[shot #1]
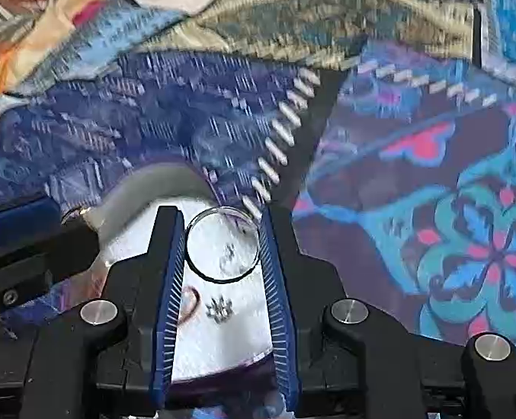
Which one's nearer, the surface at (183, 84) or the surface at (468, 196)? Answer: The surface at (468, 196)
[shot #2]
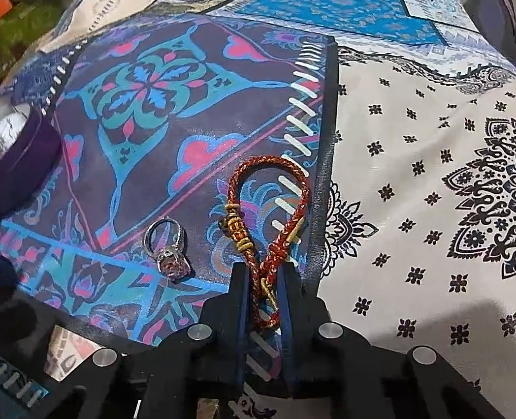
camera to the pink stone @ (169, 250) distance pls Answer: 12.9 cm
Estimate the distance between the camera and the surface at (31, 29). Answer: 100.6 cm
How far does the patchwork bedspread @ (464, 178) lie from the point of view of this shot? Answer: 10.3 cm
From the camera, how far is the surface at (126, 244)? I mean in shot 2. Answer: 13.8 cm
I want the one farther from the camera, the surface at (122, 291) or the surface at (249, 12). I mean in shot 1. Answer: The surface at (249, 12)
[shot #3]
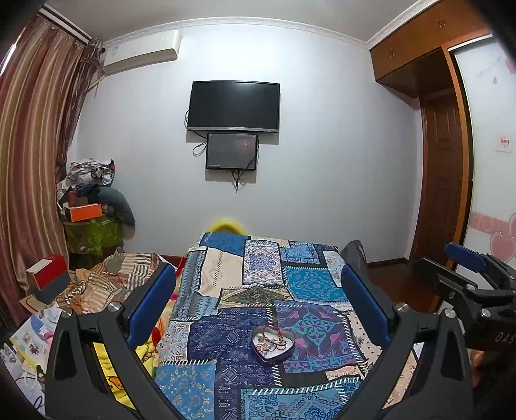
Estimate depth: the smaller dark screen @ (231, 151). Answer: 146.6 cm
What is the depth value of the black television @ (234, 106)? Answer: 140.3 cm
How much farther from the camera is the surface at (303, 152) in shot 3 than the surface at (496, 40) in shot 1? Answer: 128.4 cm
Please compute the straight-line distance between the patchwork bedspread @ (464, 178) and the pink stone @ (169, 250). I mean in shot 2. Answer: 13.0 cm
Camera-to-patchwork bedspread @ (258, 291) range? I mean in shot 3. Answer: 62.3 cm
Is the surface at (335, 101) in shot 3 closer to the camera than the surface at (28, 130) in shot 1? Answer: No
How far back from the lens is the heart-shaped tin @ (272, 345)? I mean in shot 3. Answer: 35.0 cm
